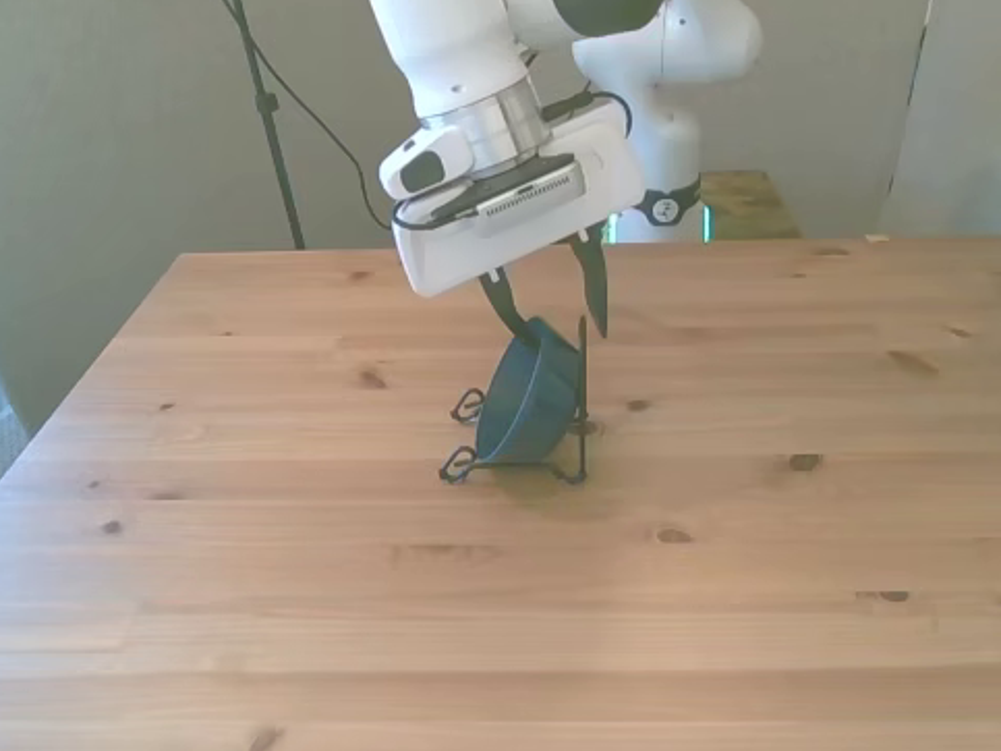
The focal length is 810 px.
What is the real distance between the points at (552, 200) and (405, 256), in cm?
12.0
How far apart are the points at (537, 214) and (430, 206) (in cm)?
8.4
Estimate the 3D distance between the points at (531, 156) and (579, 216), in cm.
6.2
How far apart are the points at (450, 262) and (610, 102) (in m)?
0.174
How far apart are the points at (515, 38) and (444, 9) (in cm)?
8.8
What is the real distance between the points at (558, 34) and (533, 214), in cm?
13.3
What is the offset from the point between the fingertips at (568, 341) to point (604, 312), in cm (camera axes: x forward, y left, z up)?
-1.3, -2.9, 2.5
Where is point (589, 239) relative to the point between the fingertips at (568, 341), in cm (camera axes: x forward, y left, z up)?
-3.8, -1.5, 8.3
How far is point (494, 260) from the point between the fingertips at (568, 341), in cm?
10.6
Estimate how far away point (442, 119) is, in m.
0.568
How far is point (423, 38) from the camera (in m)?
0.542
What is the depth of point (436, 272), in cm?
61.8
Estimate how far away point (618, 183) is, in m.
0.632
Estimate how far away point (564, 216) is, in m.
0.630
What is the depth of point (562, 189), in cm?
62.3
